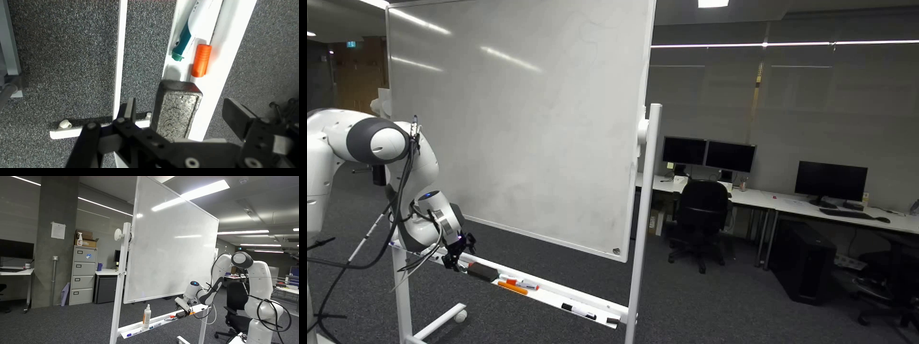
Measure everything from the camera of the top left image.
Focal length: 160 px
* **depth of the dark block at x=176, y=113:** 20 cm
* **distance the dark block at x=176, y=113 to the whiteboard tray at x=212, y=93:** 7 cm
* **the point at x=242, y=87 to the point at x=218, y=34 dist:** 159 cm
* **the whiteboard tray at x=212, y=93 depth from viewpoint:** 23 cm
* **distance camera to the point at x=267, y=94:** 175 cm
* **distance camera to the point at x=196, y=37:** 20 cm
